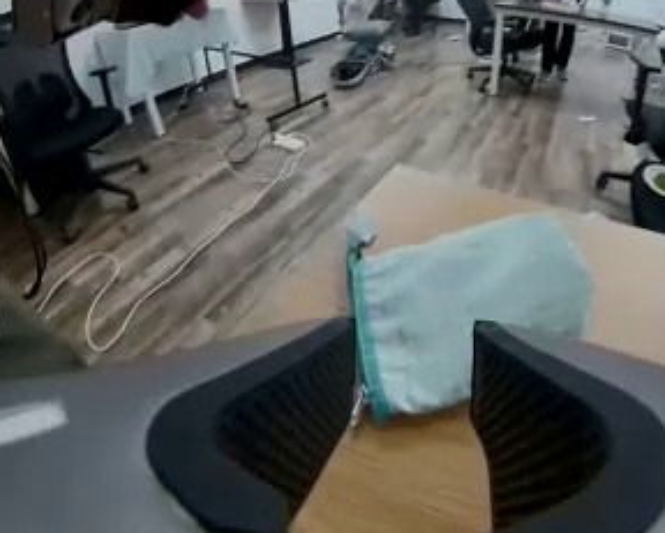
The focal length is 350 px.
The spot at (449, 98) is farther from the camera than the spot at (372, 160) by 0.6 meters.
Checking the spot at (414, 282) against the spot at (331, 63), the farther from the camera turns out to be the spot at (331, 63).
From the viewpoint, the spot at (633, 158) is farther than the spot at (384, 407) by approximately 1.4 meters.
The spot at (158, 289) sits 1.4 meters from the camera.
